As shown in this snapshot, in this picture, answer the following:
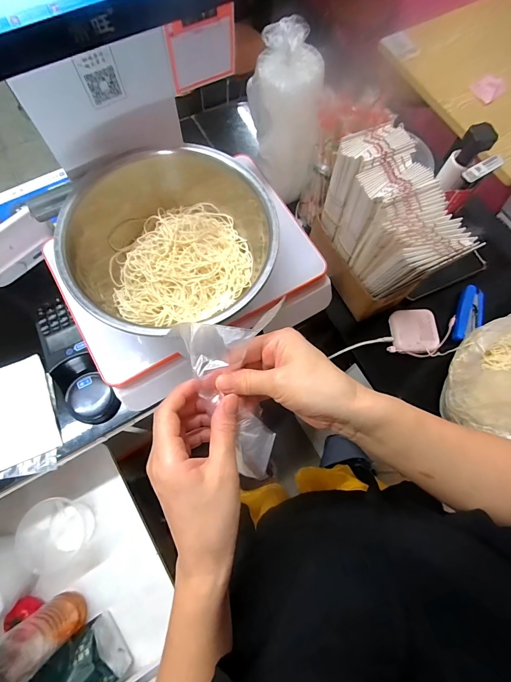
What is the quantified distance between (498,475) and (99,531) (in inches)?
24.31

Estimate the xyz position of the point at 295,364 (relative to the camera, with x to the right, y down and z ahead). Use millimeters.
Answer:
(32, 19, 281)

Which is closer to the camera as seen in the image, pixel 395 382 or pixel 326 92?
pixel 326 92

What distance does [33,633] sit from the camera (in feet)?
1.584

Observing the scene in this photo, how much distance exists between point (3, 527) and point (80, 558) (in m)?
0.151

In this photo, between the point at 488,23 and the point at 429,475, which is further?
the point at 488,23

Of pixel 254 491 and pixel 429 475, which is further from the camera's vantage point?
pixel 254 491

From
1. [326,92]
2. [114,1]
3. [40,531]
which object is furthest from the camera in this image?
[40,531]

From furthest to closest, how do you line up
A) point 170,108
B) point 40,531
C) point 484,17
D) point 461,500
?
1. point 484,17
2. point 40,531
3. point 170,108
4. point 461,500

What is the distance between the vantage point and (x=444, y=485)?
29.1cm

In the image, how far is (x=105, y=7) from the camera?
0.325 m

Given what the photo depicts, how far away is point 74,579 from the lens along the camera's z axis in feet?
1.882

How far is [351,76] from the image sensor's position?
1785 mm

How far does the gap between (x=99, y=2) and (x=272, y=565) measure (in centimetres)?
54.9

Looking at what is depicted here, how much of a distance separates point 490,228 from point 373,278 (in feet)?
3.629

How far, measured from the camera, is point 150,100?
491 mm

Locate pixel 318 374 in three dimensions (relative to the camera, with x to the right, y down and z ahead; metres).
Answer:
(0.051, 0.027, 0.276)

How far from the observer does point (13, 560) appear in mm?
532

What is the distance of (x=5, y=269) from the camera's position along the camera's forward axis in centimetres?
55.1

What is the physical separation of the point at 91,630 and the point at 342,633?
0.512 m

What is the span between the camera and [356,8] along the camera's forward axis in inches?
62.99

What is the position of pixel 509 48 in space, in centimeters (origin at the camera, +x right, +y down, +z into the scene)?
(73.6, -84.5, 101.4)

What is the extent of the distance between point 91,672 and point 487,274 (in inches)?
64.75
